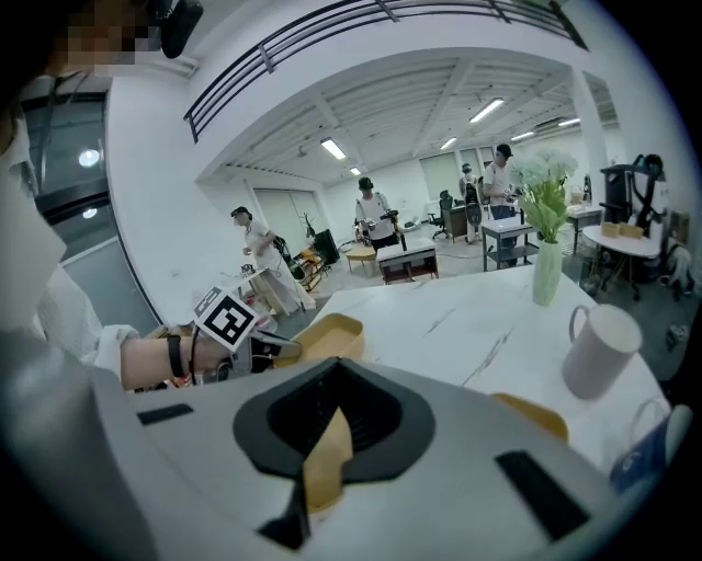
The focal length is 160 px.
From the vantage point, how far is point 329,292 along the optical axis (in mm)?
3206

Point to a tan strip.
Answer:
(326, 447)

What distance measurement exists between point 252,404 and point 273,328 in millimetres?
2177

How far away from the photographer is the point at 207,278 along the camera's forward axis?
185.6 centimetres

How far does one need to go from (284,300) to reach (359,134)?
3580 mm

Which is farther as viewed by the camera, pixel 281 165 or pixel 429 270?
pixel 281 165

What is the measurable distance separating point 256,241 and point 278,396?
2.124 meters

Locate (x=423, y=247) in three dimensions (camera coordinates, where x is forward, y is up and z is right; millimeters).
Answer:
(1503, 317, 788)

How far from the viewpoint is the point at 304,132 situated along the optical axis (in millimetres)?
2149

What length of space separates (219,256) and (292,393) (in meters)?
2.700

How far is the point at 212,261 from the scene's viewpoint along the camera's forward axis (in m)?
1.956

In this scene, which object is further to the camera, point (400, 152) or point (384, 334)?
point (400, 152)

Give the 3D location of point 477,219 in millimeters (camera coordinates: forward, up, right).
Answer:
(2672, 1202, 2695)

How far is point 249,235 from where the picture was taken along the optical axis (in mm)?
1829

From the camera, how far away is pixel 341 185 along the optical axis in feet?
17.023

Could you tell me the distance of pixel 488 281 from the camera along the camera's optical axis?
1.124 feet

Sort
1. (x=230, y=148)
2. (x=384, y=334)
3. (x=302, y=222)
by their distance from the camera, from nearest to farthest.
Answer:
1. (x=384, y=334)
2. (x=230, y=148)
3. (x=302, y=222)

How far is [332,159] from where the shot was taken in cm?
374.3
